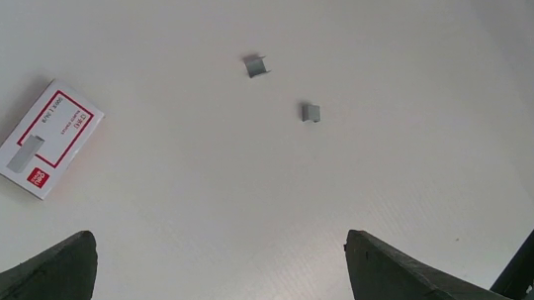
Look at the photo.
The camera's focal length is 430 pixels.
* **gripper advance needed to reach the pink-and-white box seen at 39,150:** 10.5 centimetres.
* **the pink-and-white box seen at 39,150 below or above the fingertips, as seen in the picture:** Above.
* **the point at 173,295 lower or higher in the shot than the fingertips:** Lower.
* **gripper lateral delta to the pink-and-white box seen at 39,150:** 11.3 centimetres left.
